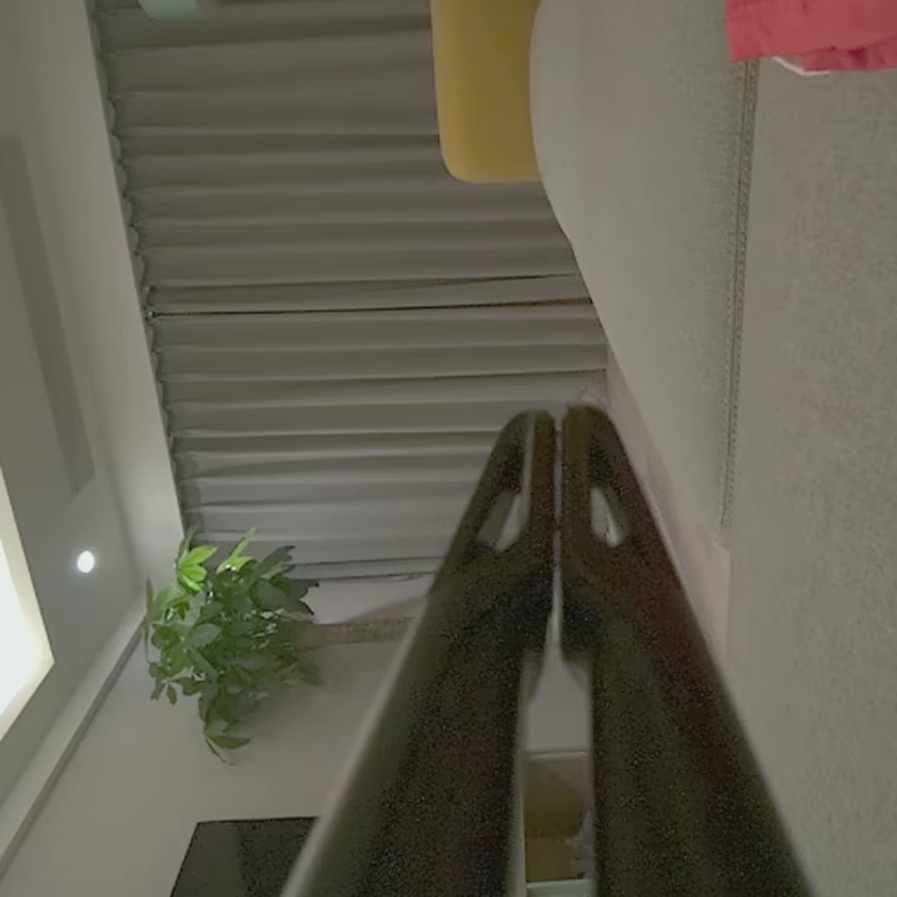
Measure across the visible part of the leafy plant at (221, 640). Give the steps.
True size ≈ 72.2 cm
Opposite edges: (155, 697), (295, 578)
Apparent size = √((295 - 155)² + (697 - 578)²) = 184 px
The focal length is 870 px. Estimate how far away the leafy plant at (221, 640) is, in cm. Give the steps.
Distance from the camera = focal length · true size / apparent size = 870 · 72.2 / 184 = 341.4 cm
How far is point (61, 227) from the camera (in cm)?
365.6
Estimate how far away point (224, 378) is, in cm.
396.9
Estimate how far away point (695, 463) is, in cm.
66.8
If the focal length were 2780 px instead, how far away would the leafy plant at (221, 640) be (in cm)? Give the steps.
Distance from the camera = focal length · true size / apparent size = 2780 · 72.2 / 184 = 1090.8 cm
